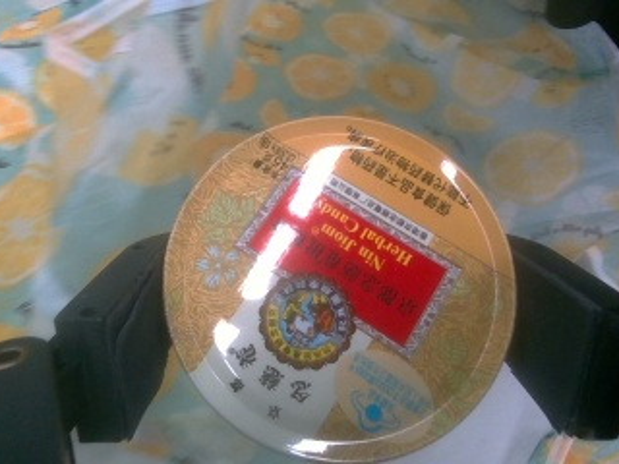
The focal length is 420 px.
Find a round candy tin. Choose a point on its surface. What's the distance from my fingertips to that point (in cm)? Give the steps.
Where the fingertips would meet: at (326, 260), depth ~ 11.4 cm
Round candy tin: at (339, 283), depth ~ 7.3 cm
Forward = object depth - fingertip depth = 7.3 - 11.4 = -4.1 cm
Right of the fingertips ~ -0.1 cm
Down from the fingertips ~ 0.1 cm
Total distance = sqrt(forward**2 + right**2 + down**2) = sqrt((-4.1)**2 + (-0.1)**2 + 0.1**2) = 4.1 cm
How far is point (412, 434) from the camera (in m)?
0.070
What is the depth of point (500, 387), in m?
0.213
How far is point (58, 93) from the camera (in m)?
0.247
